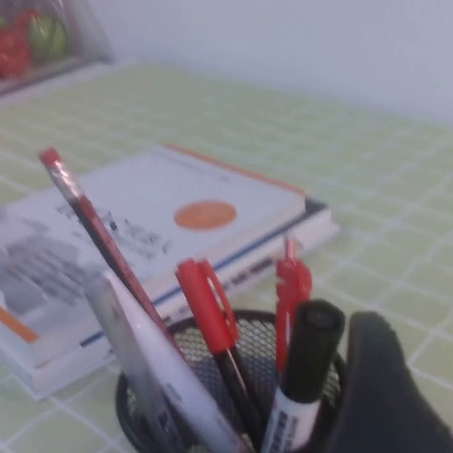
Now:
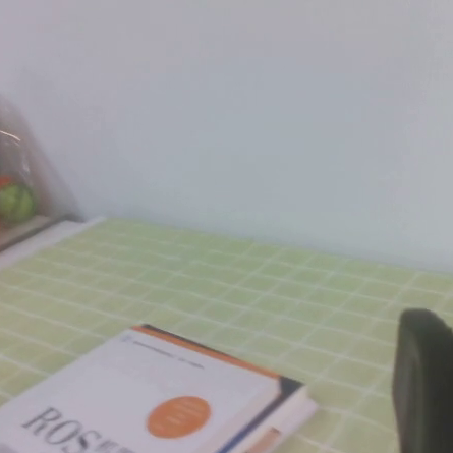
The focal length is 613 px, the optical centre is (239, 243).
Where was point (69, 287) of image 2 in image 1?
[101, 116]
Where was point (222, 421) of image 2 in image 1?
[247, 222]
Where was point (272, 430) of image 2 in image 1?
[296, 242]
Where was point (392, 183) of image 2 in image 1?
[442, 31]
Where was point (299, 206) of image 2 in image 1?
[341, 54]
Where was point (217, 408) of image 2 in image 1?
[242, 212]
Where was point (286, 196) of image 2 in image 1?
[328, 43]
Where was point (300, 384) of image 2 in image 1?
[325, 206]
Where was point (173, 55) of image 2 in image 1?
out of view
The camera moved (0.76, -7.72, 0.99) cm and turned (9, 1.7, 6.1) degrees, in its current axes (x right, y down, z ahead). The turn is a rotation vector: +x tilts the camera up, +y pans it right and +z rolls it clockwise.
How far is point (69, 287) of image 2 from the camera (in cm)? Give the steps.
Match in image 1: (101, 116)
Lens distortion: small
Without the rotation = (101, 116) rotated by (-9, -1.7, -6.1) degrees = (77, 229)
Shift in y = 229 - 287 = -58 px
Pixels from centre = 229 - 243 = -14 px
Depth = (focal length · move down - pixels from centre · move ahead) / shift = (613 · (-7.72) - (-14) · 0.99) / (-58) = (-4732.36 - (-13.86)) / (-58) = -4718.5 / (-58) = 81.4 cm
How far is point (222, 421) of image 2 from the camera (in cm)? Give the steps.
Match in image 1: (247, 222)
Lens distortion: small
Without the rotation = (247, 222) rotated by (-9, -1.7, -6.1) degrees = (232, 319)
Shift in y = 319 - 421 = -102 px
Pixels from centre = 319 - 243 = 76 px
Depth = (focal length · move down - pixels from centre · move ahead) / shift = (613 · (-7.72) - 76 · 0.99) / (-102) = (-4732.36 - 75.24) / (-102) = -4807.6 / (-102) = 47.1 cm
